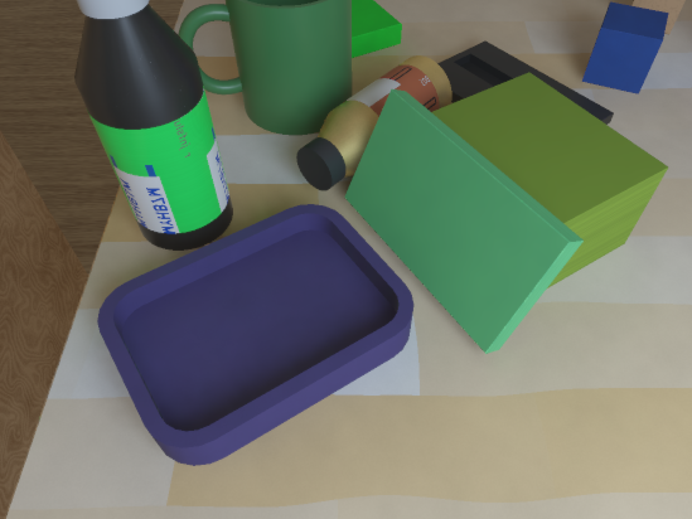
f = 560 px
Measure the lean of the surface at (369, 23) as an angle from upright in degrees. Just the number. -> 90
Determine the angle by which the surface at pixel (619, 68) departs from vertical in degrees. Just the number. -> 0
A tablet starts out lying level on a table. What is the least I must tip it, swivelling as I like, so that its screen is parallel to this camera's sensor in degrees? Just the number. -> 41
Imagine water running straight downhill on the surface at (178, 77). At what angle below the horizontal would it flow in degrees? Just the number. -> 61
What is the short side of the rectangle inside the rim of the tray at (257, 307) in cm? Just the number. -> 9
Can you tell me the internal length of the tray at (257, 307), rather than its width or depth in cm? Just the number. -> 13
